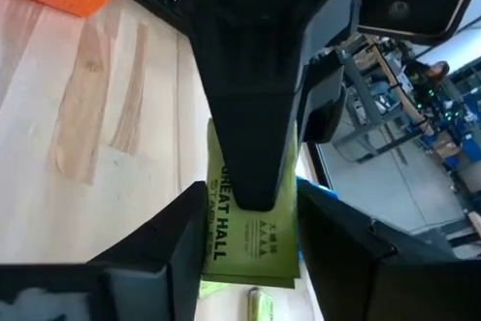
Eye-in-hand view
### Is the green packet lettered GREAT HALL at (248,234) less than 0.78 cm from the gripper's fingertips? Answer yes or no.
no

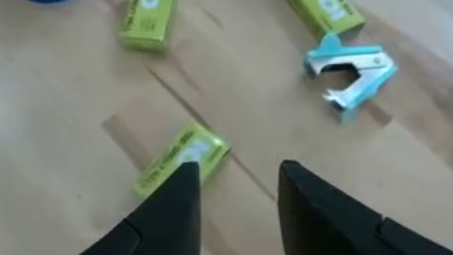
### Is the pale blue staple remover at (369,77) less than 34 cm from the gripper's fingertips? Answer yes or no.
yes

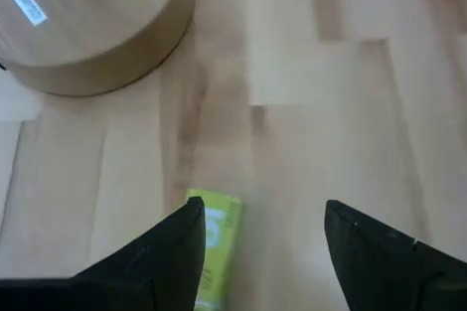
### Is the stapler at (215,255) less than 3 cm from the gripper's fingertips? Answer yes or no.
no

